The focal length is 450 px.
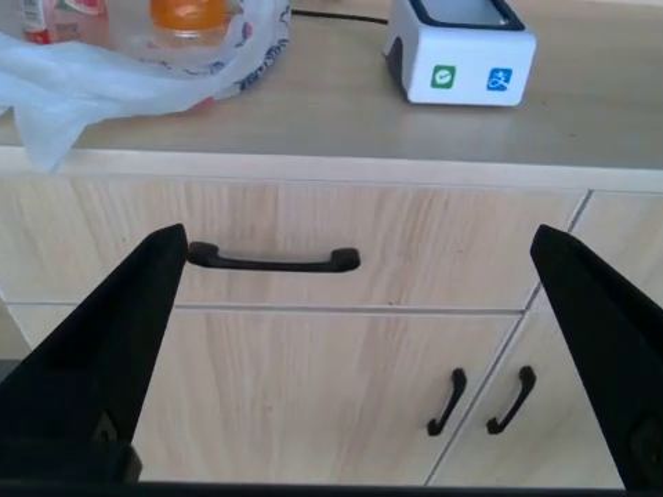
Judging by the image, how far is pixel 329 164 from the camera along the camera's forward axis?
315mm

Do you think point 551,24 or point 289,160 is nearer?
point 289,160

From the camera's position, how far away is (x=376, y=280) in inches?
15.56

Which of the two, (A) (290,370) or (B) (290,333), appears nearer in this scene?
(B) (290,333)

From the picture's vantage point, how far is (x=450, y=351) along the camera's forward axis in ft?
1.533

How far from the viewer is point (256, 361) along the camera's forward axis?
0.465m

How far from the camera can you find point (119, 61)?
29.3 cm

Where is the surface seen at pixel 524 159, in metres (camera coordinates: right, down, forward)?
(0.140, -0.064, 0.329)

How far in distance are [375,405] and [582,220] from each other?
0.304m

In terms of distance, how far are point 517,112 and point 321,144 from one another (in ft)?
0.592

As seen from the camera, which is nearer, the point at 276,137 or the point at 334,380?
the point at 276,137

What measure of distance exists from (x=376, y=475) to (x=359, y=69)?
1.779ft

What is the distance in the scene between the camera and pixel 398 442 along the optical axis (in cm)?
59.3

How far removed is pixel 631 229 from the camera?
14.54 inches

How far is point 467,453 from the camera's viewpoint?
2.036 feet

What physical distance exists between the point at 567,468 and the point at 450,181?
0.570 metres

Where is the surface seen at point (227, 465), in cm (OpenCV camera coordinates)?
(-14.1, 29.9, 62.3)

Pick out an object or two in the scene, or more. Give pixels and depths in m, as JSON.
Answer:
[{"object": "drawer handle", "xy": [272, 265], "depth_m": 0.354}]
